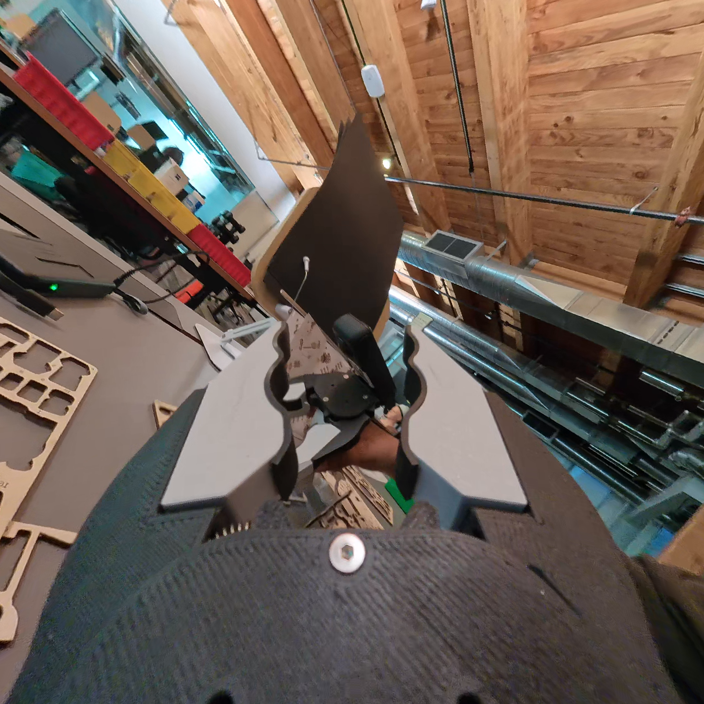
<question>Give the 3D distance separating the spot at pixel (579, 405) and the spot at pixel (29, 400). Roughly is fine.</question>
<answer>5.5 m</answer>
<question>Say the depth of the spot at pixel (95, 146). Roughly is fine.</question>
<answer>1.2 m</answer>
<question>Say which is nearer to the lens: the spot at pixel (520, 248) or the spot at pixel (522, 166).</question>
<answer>the spot at pixel (522, 166)</answer>
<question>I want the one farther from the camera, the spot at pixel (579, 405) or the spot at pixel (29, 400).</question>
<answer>the spot at pixel (579, 405)</answer>
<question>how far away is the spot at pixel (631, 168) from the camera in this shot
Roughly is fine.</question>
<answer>2.2 m</answer>
